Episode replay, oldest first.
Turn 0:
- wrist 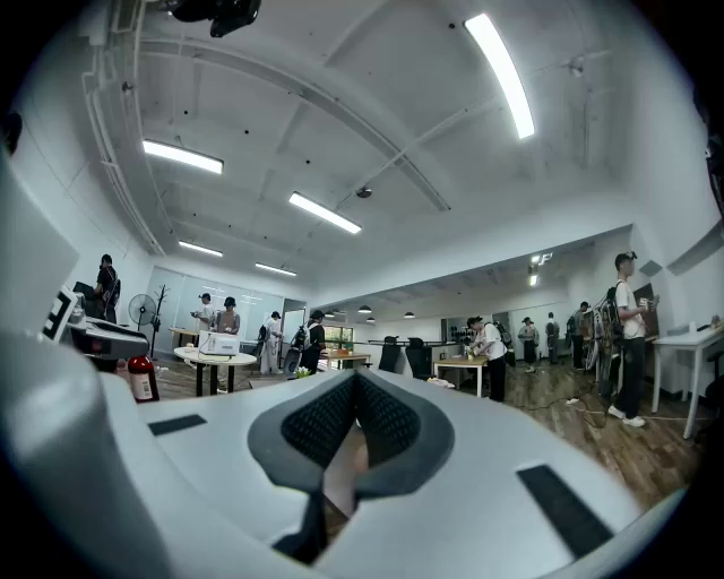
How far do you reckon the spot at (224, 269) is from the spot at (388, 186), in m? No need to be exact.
About 5.3 m.
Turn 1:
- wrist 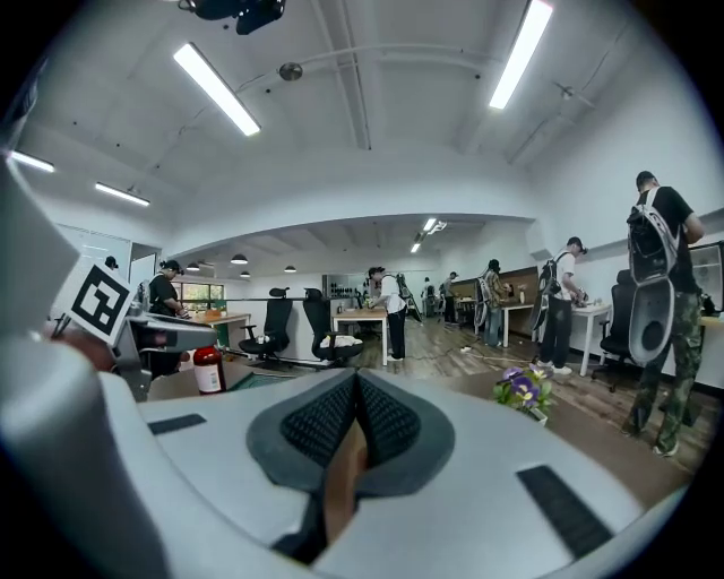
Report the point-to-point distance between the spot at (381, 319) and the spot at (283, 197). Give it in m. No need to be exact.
About 2.5 m.
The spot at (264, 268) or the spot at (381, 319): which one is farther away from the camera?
The spot at (264, 268).
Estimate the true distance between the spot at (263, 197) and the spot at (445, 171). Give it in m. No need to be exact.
About 3.1 m.
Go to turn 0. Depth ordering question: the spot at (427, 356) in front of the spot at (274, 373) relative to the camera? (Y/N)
Y.
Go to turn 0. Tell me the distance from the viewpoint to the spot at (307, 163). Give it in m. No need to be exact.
About 2.3 m.
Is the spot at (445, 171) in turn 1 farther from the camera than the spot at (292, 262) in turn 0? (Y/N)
N.
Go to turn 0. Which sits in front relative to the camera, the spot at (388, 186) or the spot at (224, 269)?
The spot at (388, 186).
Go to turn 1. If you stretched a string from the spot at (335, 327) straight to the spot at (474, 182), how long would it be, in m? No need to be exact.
About 3.1 m.
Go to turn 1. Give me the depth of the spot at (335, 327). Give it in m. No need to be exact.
About 2.5 m.
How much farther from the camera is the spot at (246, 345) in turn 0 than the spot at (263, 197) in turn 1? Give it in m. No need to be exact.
2.0 m.
